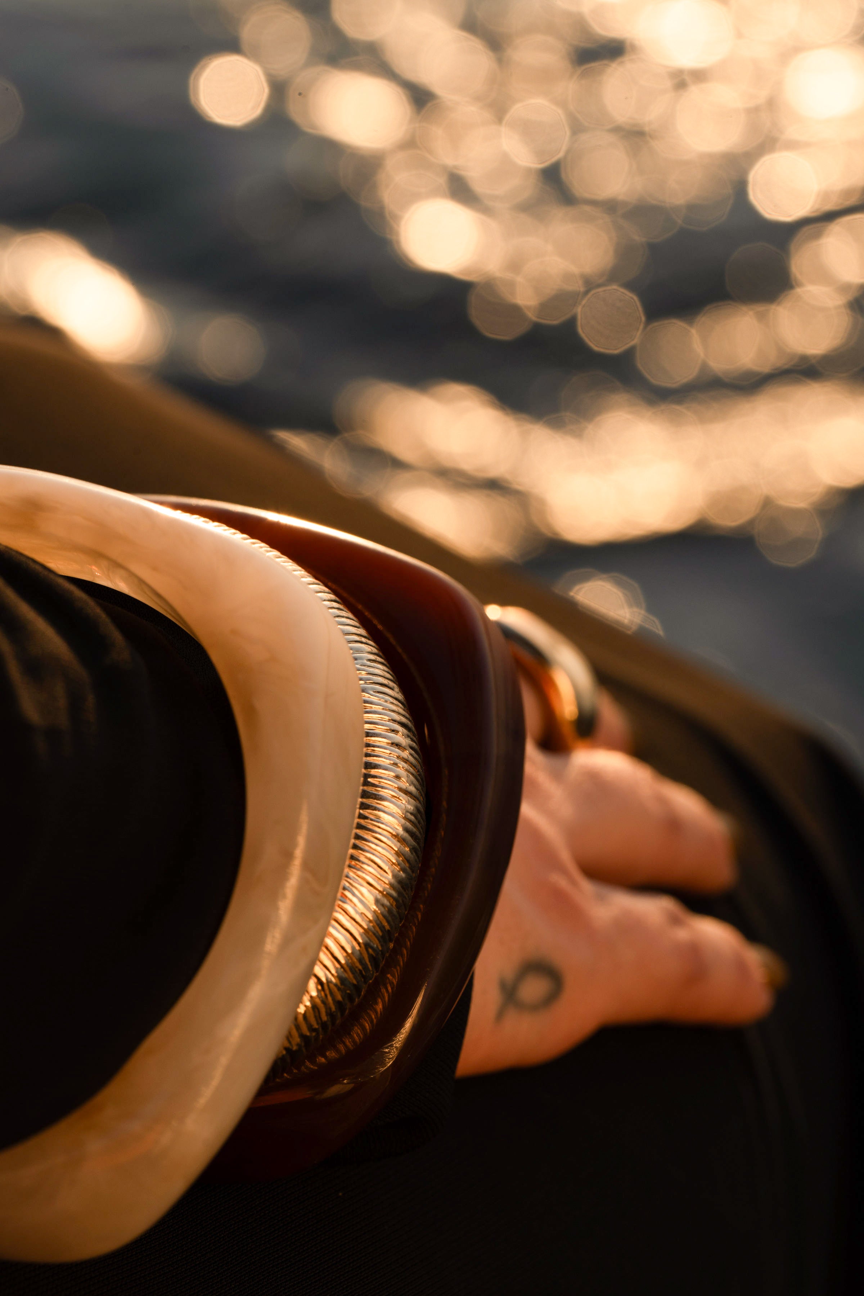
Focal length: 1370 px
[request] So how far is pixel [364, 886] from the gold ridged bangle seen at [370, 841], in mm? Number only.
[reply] 6
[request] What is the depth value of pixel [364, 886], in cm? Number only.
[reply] 17.9
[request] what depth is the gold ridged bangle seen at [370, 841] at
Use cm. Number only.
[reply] 18.0
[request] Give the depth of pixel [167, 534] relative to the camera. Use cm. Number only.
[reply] 17.5
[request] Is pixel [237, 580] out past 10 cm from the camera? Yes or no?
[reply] Yes.
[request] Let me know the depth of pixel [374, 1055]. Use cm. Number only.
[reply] 18.5
